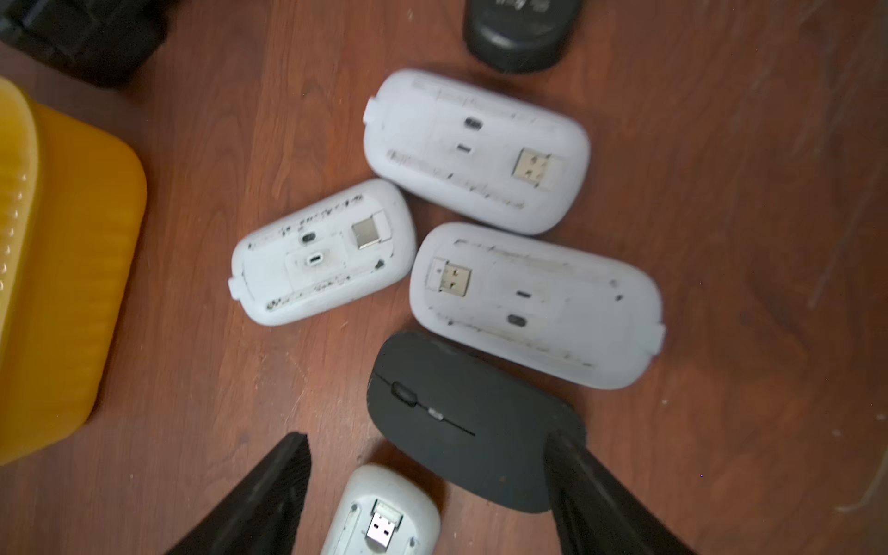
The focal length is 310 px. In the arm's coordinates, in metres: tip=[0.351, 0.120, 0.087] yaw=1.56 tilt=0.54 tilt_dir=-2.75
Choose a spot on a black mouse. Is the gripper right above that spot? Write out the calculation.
Black mouse: pixel (462, 422)
Going straight down, the gripper lands at: (461, 382)
Offset right in the picture: about 0.000 m
Offset up in the picture: about -0.019 m
Picture right, in the arm's axes = (cos(yaw), sin(yaw)) = (cos(1.56), sin(1.56)) = (0.011, 1.000)
Picture up, in the arm's axes = (-sin(yaw), cos(yaw)) = (-1.000, 0.011)
Move = offset right * picture right + offset up * picture up = 0.000 * (0.011, 1.000) + (-0.019) * (-1.000, 0.011) = (0.019, 0.000) m
New position = tip + move = (0.351, 0.120) + (0.019, 0.000) = (0.370, 0.120) m
Length of the move = sqrt(0.019^2 + 0.000^2) = 0.019 m
Lined up (within 0.02 m)? 0.019 < 0.02, so yes
